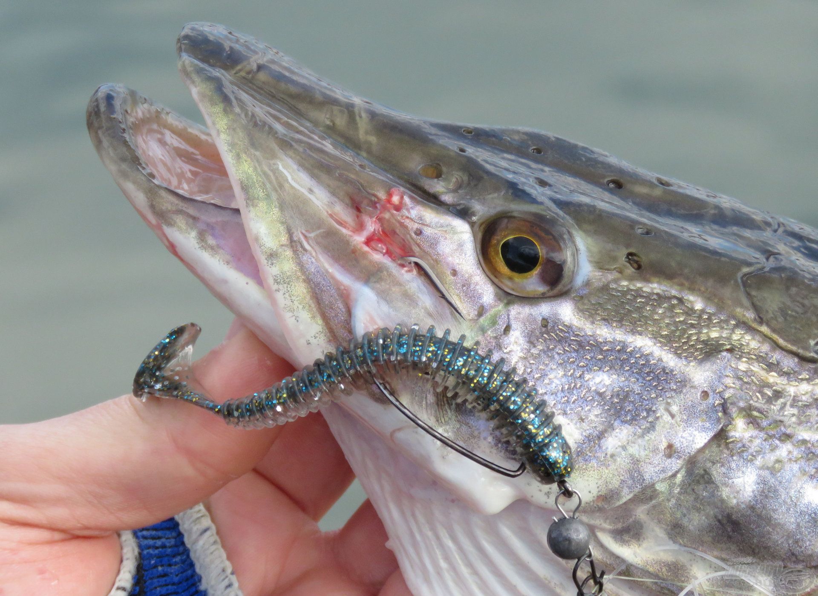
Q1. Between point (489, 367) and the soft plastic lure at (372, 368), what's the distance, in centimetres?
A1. 2.3 centimetres

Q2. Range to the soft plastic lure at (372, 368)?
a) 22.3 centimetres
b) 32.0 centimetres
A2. a

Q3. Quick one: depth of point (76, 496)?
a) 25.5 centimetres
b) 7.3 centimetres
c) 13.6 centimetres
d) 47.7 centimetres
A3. a

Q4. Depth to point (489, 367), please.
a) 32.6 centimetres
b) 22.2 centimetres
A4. b

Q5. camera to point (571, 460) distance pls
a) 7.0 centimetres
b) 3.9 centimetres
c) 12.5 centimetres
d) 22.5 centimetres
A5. d

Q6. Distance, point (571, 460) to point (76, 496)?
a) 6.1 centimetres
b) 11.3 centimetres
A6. b

